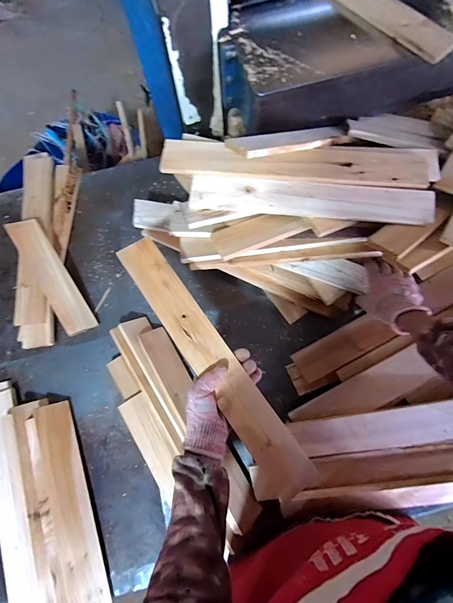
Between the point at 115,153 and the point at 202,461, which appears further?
the point at 115,153

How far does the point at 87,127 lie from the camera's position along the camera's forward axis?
3.683ft

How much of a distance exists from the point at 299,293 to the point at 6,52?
2391 millimetres

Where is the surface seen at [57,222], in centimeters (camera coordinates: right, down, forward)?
(-44.5, -20.8, 76.6)

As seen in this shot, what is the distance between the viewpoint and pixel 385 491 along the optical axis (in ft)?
1.77

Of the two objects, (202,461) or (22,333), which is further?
(22,333)

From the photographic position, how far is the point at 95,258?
2.503 ft

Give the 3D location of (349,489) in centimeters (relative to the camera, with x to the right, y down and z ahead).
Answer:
(23.4, 35.7, 55.1)

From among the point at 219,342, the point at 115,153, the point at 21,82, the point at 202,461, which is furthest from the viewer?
the point at 21,82

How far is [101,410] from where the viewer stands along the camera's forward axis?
0.66m

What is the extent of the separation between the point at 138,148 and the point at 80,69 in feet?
3.39

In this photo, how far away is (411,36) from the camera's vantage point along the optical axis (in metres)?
0.56

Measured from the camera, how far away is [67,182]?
800 mm

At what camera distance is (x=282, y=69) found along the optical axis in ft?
1.85

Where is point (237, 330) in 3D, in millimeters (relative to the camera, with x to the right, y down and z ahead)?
(27, 69, 696)

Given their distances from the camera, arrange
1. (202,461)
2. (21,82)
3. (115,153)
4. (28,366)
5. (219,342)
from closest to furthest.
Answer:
(202,461), (219,342), (28,366), (115,153), (21,82)

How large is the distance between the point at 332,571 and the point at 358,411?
333 millimetres

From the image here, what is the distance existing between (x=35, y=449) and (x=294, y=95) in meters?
0.89

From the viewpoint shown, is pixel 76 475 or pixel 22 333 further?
pixel 22 333

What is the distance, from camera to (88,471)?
24.75 inches

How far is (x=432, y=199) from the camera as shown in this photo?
1.898ft

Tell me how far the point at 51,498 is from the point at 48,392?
0.21 metres

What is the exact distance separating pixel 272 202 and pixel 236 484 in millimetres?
578
